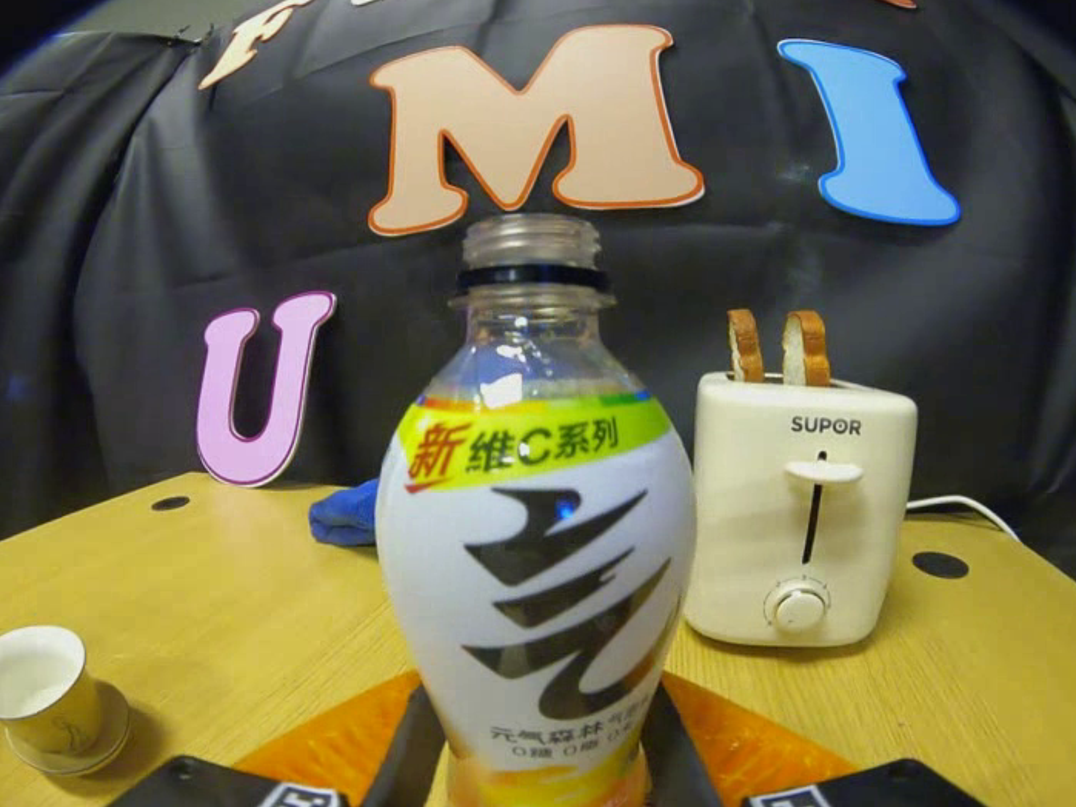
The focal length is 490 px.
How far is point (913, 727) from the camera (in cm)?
17.8
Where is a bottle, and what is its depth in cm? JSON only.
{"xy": [536, 465], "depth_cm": 7.3}
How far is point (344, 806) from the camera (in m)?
0.07
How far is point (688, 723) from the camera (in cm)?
10.8
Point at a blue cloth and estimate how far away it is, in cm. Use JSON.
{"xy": [345, 512], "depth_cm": 43.3}
